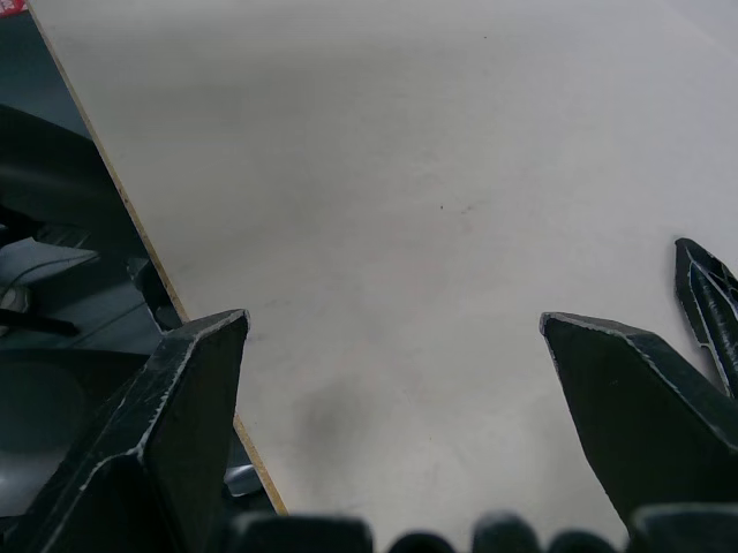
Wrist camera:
Input: In this picture, how far from the camera is the surface at column 285, row 376? [cm] No need to be exact. Don't use digits.
Output: fifteen centimetres
Input: In this picture, how far from the camera is the surface at column 227, row 116? [cm] No need to be exact. Don't use digits.
Output: twenty centimetres
Input: What's the depth to the surface at column 457, row 422? [cm] No need to be exact. Don't use digits.
Output: fifteen centimetres
Input: How far apart are the surface at column 722, row 302 and the surface at column 457, row 422 in real space, point to point? [cm] No need to be exact. Don't use digits.
Output: eleven centimetres
Input: In this picture, how far from the camera is the surface at column 722, row 302? [cm] No need to be exact. Don't use digits.
Output: sixteen centimetres
